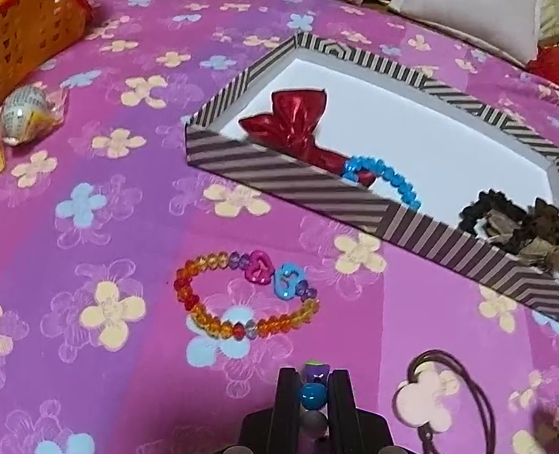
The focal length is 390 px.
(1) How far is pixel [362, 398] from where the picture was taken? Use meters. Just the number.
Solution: 0.185
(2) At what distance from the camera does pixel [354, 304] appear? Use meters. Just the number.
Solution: 0.223
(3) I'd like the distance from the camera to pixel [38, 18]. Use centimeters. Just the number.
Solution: 33.2
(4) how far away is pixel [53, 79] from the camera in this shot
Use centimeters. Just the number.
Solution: 35.9
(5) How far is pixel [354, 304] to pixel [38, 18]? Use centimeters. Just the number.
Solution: 44.7
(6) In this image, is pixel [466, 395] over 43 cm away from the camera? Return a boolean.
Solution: false
